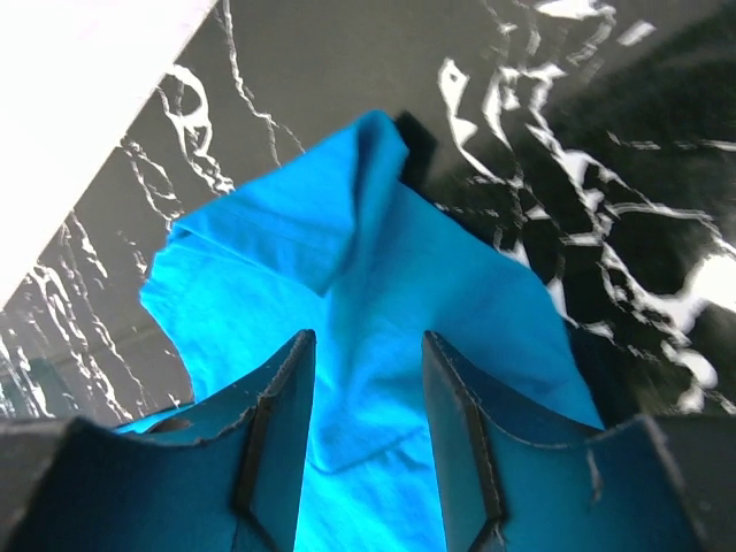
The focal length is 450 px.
<question>depth check: the spot at (679, 240) vs the spot at (132, 35), which is farther</question>
<answer>The spot at (132, 35).</answer>
<question>How much deeper does the spot at (30, 331) sit in the image than the spot at (421, 217) (centimeters)? No need to be exact.</question>
<answer>22 cm.</answer>
<question>nearer the camera? the spot at (102, 216) or the spot at (641, 183)</question>
<answer>The spot at (641, 183).</answer>
<question>I'd like the distance from the camera to the spot at (564, 133). [centimeters] No need to be exact.</question>
<answer>11 cm.</answer>
<question>how far away is the spot at (679, 240) from the spot at (132, 35)
[centimeters] No need to be exact.</question>
<answer>21 cm.</answer>
<question>Can you estimate how far the spot at (421, 217) is from the spot at (564, 133) (centimeters)? No need to be exact.</question>
<answer>5 cm.</answer>
